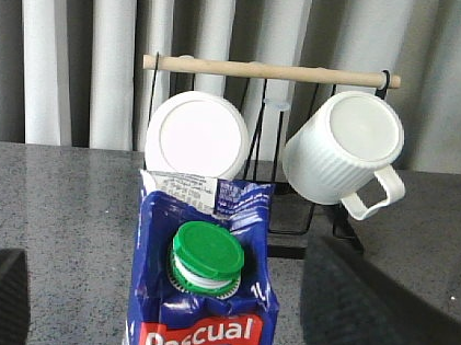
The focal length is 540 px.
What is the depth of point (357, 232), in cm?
59.4
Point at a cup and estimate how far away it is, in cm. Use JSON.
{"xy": [349, 144], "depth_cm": 45.5}
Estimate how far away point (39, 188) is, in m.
0.60
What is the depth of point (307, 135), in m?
0.48
